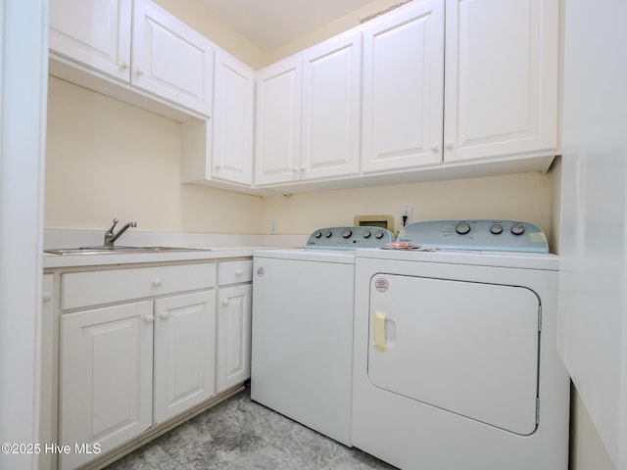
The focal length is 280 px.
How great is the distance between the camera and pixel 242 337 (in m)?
1.70

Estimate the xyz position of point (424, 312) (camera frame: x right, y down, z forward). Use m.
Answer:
(0.44, 0.31, 1.13)

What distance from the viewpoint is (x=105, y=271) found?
1137 mm

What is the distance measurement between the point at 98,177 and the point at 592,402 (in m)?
2.08

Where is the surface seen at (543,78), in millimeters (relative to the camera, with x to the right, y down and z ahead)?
(950, -646, 1175)

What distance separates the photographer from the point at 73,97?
58.0 inches

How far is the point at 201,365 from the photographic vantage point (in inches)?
58.5

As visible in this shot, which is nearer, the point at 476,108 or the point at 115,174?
the point at 476,108

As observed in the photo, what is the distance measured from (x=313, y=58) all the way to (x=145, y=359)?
193 centimetres

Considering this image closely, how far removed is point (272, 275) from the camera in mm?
1619

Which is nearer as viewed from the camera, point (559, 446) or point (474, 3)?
point (559, 446)

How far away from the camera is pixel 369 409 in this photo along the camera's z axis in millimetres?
1257

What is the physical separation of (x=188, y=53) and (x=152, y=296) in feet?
4.65

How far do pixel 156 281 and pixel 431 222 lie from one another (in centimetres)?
144

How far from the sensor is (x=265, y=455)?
130cm

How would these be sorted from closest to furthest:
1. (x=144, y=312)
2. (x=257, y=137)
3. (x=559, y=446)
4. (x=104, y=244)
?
(x=559, y=446) → (x=144, y=312) → (x=104, y=244) → (x=257, y=137)

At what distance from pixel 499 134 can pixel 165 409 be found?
1984 millimetres

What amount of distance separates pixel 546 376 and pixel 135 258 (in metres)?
1.59

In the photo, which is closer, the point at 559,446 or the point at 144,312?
the point at 559,446

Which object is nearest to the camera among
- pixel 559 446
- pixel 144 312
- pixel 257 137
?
pixel 559 446

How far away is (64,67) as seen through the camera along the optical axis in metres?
1.27

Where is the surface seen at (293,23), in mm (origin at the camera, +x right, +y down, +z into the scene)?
(-155, -1641, 2199)

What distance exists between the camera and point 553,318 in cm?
93
